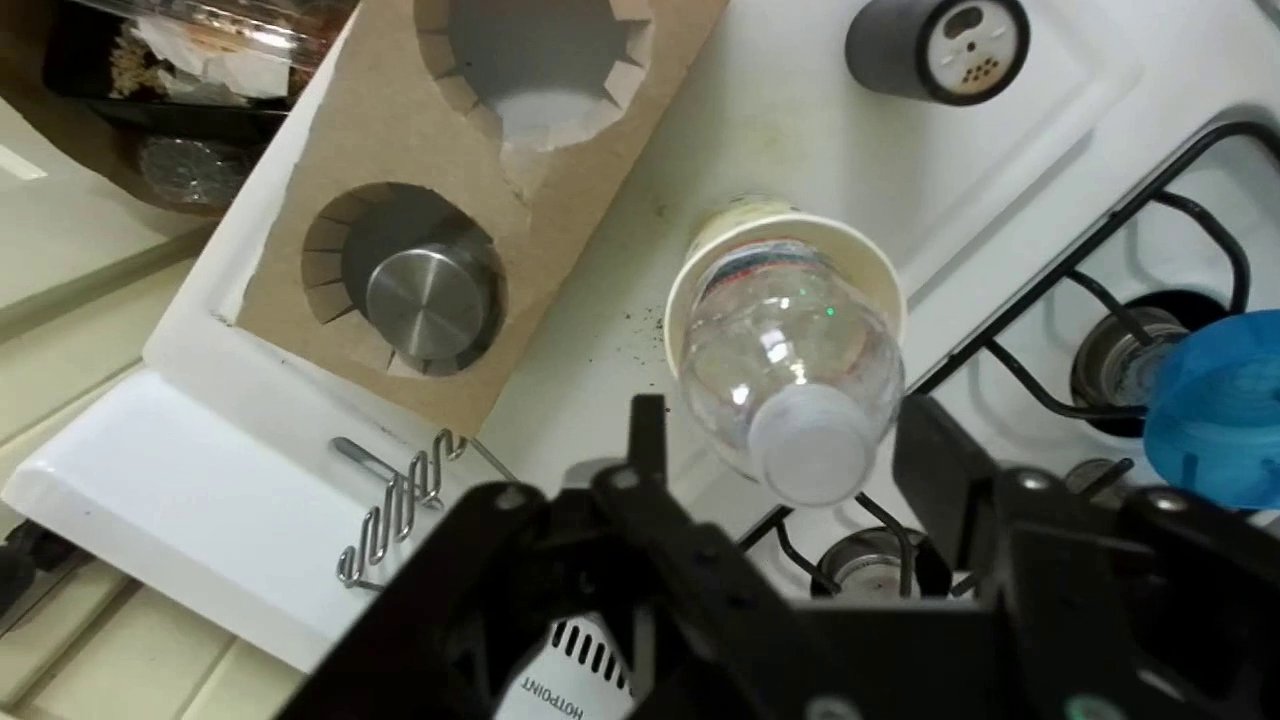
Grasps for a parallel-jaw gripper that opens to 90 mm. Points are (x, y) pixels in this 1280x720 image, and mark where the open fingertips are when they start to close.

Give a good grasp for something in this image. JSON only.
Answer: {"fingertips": [[361, 241], [509, 350]]}

